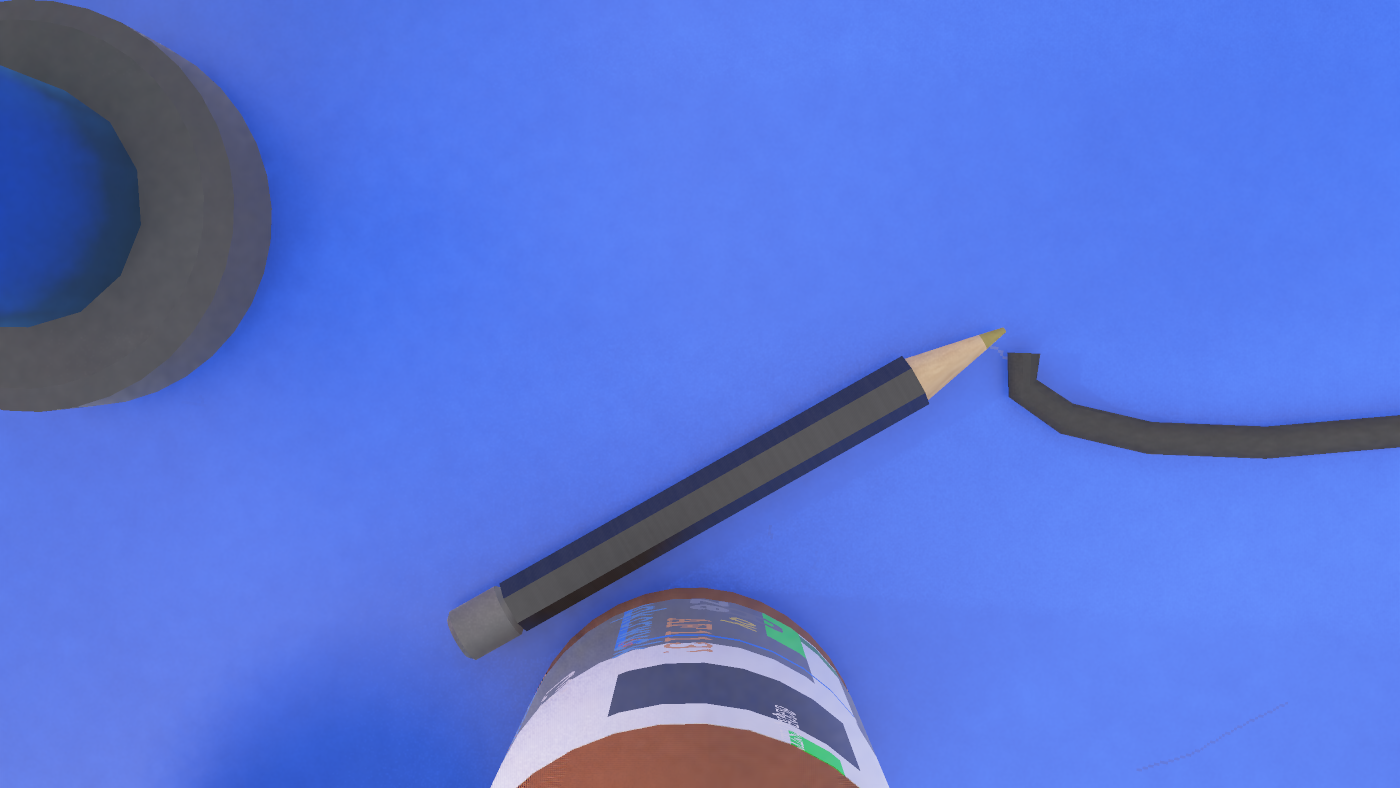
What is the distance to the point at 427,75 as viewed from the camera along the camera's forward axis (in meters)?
0.34

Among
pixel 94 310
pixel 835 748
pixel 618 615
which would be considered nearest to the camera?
pixel 835 748

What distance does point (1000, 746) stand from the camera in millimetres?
342

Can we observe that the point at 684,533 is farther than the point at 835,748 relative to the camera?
Yes

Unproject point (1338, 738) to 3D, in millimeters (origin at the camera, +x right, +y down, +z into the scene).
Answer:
(119, 64, 342)

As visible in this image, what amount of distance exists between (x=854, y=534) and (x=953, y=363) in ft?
0.12

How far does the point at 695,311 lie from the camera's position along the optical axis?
33.9 centimetres

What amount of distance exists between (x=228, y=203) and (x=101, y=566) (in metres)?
0.08

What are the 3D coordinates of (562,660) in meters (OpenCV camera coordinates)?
(-0.024, 0.046, 0.316)

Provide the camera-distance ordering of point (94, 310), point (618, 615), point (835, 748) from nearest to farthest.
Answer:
point (835, 748)
point (94, 310)
point (618, 615)

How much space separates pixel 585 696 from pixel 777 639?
5.6 cm

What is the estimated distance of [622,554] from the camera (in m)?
0.33

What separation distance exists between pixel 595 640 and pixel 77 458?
0.11m

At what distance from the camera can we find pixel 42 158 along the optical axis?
26.0 centimetres

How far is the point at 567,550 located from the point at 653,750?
129mm

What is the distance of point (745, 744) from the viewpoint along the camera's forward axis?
0.696 ft

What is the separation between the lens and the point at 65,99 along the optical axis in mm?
291

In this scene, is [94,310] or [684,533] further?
[684,533]

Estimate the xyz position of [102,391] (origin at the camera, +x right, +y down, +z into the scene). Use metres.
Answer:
(-0.101, 0.000, 0.308)

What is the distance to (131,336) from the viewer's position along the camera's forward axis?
0.30m

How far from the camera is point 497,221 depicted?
1.112ft

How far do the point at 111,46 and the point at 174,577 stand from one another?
99mm
